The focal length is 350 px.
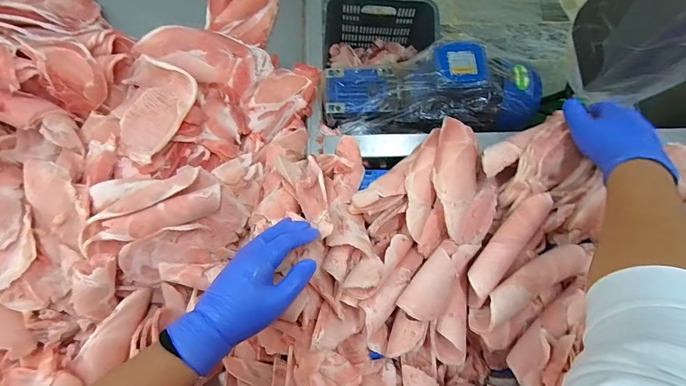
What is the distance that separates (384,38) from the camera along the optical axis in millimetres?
1258

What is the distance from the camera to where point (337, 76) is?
61.4cm

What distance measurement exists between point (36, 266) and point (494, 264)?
653mm

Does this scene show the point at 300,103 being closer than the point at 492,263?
No

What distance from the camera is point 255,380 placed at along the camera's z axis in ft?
1.690

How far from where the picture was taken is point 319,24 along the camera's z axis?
2.298 ft

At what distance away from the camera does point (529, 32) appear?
69.52 inches

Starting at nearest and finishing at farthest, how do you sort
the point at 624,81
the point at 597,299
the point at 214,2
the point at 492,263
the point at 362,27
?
the point at 597,299 → the point at 492,263 → the point at 624,81 → the point at 214,2 → the point at 362,27

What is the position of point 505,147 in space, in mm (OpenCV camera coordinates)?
(243, -68, 526)

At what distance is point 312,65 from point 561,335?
592mm

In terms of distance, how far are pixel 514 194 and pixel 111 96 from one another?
703 mm

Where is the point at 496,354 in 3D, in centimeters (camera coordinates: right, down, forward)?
(22.5, 23.7, 51.8)

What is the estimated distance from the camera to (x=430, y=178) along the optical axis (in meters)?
0.517

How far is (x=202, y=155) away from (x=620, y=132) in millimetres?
609

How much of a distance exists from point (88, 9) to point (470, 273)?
2.770 feet

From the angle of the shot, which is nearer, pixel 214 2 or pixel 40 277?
pixel 40 277

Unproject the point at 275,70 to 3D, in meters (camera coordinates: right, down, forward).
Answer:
(-0.122, -0.219, 0.630)

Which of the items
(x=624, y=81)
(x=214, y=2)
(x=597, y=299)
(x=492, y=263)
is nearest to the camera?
(x=597, y=299)

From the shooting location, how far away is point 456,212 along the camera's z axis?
1.615ft

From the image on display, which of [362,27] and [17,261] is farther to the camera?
[362,27]

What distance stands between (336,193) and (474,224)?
20.7 cm

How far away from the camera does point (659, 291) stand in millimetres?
274

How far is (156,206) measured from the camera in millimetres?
489
